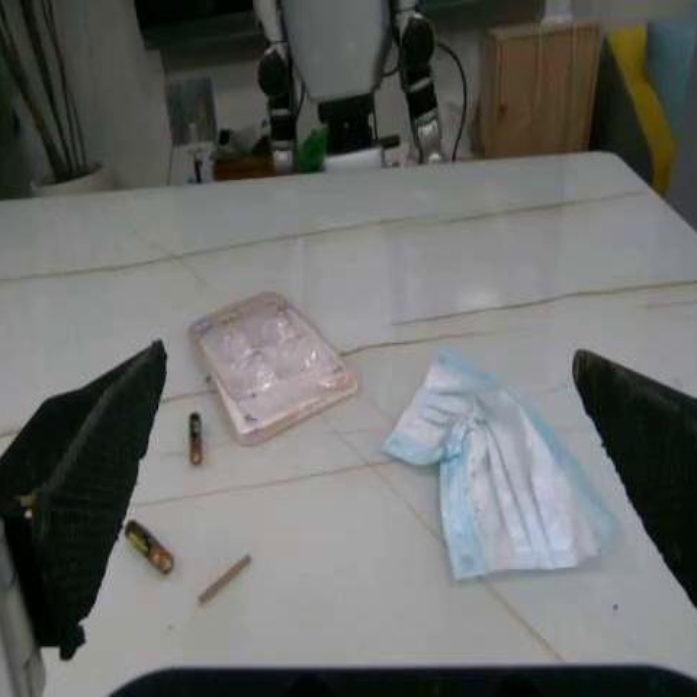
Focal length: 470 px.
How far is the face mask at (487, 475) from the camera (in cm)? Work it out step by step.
Physical span ≈ 15.2 cm
Edge pixels: (425, 378), (547, 569)
Span in pixels = √((547 - 425)² + (569 - 378)²) = 227 px
Distance = focal length × physical span / span in pixels = 470 × 15.2 / 227 = 31.5 cm
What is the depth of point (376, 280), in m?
0.533
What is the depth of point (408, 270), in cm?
53.9
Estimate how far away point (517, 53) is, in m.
1.896
